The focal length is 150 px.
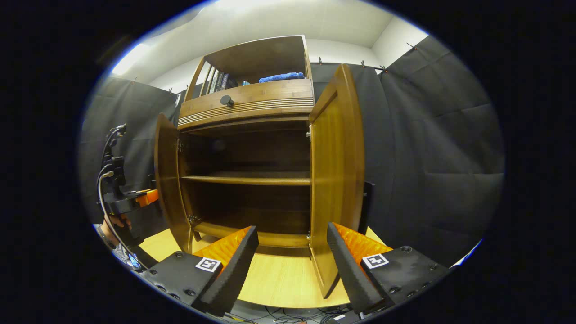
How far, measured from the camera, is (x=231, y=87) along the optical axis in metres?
0.740

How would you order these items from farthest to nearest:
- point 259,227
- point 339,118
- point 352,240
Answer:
point 259,227 → point 339,118 → point 352,240

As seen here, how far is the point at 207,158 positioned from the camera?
75.2 centimetres

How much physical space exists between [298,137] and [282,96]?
1.340ft

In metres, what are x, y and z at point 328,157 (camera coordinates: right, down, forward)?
(0.074, -0.018, 0.265)

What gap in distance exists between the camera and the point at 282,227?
66.9cm

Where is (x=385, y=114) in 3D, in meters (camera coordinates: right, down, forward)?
(0.784, -0.468, 0.905)

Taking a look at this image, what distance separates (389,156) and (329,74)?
2.963 ft

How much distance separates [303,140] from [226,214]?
69.9 cm

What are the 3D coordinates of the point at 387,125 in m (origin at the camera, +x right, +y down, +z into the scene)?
(0.783, -0.358, 0.908)

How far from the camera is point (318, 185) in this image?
0.368m

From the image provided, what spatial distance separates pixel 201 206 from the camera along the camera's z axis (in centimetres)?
67.5

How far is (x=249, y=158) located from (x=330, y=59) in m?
1.258

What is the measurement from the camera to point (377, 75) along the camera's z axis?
88.0 centimetres

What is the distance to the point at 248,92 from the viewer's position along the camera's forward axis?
0.453m

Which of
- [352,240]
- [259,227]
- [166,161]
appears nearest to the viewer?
[352,240]

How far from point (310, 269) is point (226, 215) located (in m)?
0.605

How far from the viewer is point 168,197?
439 mm

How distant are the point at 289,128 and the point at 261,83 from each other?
288 mm

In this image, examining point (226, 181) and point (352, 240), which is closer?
point (352, 240)

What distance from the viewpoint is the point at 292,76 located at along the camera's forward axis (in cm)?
44.9
